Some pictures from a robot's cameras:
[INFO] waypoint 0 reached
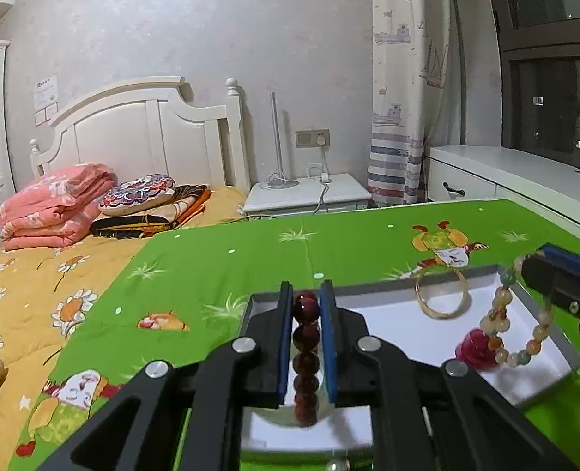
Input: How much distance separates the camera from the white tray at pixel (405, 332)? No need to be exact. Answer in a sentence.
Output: From the viewpoint of this photo, the white tray at pixel (405, 332) is 250 millimeters away.
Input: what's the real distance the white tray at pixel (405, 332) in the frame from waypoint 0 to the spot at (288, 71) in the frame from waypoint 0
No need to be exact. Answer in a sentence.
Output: Measured point to point, the white tray at pixel (405, 332) in the frame from waypoint 0 and the spot at (288, 71) in the frame from waypoint 0 are 1380 millimeters apart.
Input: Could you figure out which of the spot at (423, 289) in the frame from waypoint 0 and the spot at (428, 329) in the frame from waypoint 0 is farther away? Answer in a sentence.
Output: As for the spot at (423, 289) in the frame from waypoint 0 and the spot at (428, 329) in the frame from waypoint 0, the farther away is the spot at (423, 289) in the frame from waypoint 0.
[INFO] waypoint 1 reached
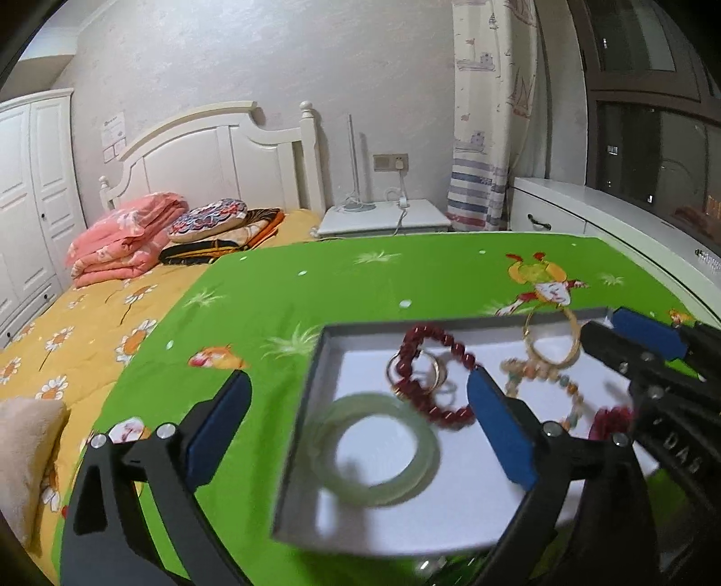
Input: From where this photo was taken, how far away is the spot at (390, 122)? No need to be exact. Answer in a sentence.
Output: The spot at (390, 122) is at a depth of 1163 millimeters.
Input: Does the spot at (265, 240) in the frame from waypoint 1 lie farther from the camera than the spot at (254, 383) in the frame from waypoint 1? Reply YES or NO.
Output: YES
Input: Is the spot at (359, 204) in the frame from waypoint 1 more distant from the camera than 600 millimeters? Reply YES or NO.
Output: YES
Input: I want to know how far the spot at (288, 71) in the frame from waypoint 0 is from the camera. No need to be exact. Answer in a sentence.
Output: From where the picture was taken, the spot at (288, 71) in the frame from waypoint 0 is about 1272 millimeters away.
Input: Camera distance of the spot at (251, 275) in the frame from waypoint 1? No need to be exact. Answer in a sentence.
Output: The camera is separated from the spot at (251, 275) in the frame from waypoint 1 by 398 millimeters.
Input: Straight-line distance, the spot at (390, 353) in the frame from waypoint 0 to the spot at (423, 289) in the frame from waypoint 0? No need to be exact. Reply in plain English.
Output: Straight-line distance, the spot at (390, 353) in the frame from waypoint 0 to the spot at (423, 289) in the frame from waypoint 0: 244 millimeters.
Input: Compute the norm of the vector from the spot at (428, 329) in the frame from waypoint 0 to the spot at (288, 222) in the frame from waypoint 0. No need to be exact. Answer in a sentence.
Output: As the crow flies, the spot at (428, 329) in the frame from waypoint 0 to the spot at (288, 222) in the frame from waypoint 0 is 343 millimeters.
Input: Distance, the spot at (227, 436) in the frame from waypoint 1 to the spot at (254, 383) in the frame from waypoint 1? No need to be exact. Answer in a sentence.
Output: A straight line from the spot at (227, 436) in the frame from waypoint 1 to the spot at (254, 383) in the frame from waypoint 1 would be 144 millimeters long.
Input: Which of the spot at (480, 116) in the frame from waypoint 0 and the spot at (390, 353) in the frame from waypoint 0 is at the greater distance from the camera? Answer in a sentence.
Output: Given the spot at (480, 116) in the frame from waypoint 0 and the spot at (390, 353) in the frame from waypoint 0, the farther one from the lens is the spot at (480, 116) in the frame from waypoint 0.
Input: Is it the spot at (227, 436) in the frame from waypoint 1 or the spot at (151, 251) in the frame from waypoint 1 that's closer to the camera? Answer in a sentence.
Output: Out of the spot at (227, 436) in the frame from waypoint 1 and the spot at (151, 251) in the frame from waypoint 1, closest to the camera is the spot at (227, 436) in the frame from waypoint 1.
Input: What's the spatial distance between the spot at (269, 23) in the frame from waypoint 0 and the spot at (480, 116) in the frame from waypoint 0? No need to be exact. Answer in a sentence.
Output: The direct distance between the spot at (269, 23) in the frame from waypoint 0 and the spot at (480, 116) in the frame from waypoint 0 works out to 1111 millimeters.
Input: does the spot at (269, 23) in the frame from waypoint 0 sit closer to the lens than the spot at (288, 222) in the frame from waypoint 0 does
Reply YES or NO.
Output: NO
